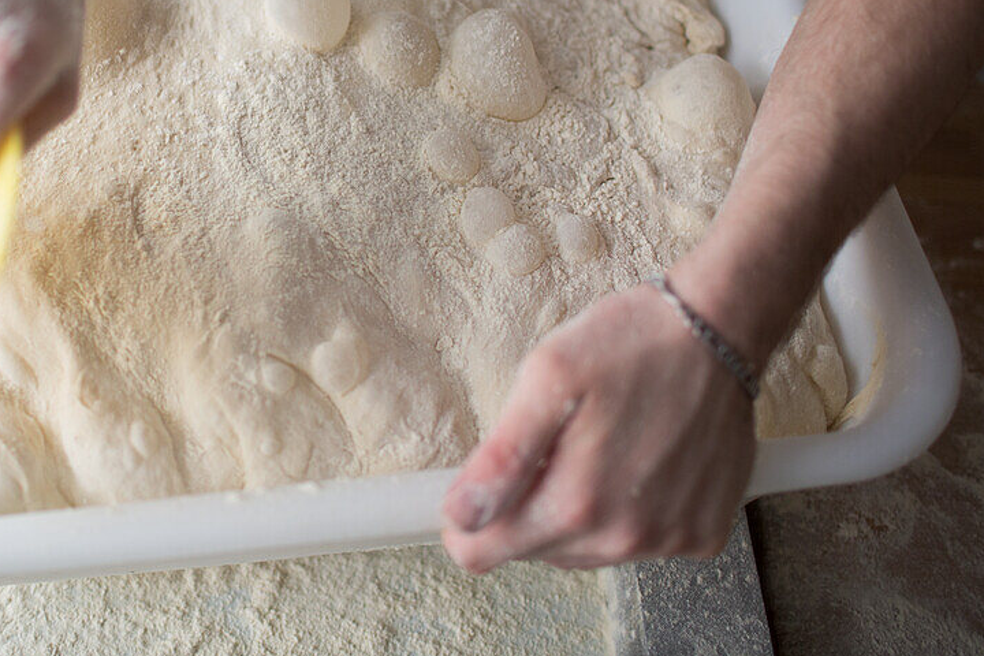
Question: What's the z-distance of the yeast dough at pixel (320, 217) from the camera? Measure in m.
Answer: 0.752

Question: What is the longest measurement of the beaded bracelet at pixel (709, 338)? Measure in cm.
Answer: 6.6

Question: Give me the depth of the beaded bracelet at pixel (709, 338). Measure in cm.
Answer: 63.5

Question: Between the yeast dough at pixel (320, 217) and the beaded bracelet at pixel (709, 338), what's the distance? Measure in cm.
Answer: 20.2

